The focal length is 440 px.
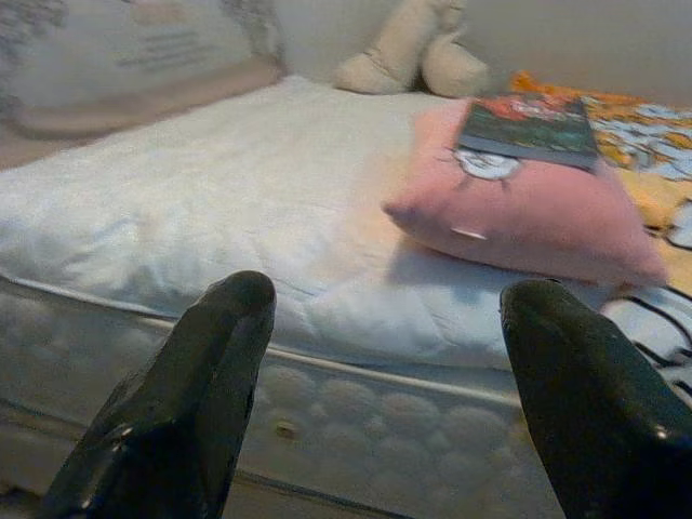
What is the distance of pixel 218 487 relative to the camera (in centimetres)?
7.0

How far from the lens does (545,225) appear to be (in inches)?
16.30

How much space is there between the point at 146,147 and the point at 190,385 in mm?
851

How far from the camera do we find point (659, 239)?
0.505 meters

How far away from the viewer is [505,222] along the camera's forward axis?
41.8 centimetres

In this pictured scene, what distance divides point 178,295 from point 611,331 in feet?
1.609

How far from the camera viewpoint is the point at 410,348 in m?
0.453

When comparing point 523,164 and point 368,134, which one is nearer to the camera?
point 523,164

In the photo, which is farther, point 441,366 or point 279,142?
point 279,142

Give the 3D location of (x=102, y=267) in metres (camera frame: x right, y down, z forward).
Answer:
(-0.292, 0.008, 0.520)

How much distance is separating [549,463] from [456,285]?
0.404m

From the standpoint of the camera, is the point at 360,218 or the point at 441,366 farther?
the point at 360,218

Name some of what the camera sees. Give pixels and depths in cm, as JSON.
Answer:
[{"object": "pillow", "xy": [530, 205], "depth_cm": 41.8}]

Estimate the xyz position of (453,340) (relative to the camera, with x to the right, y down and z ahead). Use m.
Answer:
(0.105, 0.080, 0.445)

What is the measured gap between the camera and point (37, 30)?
0.783 meters

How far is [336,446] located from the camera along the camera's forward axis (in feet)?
1.703

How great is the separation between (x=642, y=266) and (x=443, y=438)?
0.855ft

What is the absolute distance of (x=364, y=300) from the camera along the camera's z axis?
0.474 m
